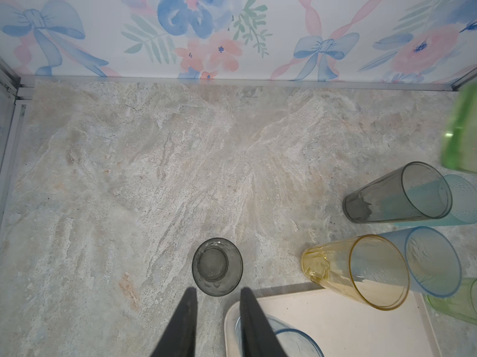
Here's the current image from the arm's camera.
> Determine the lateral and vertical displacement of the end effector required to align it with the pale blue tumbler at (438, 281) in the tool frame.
The gripper should go 0.302 m to the right and 0.153 m down.
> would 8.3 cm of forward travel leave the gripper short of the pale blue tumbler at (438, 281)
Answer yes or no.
yes
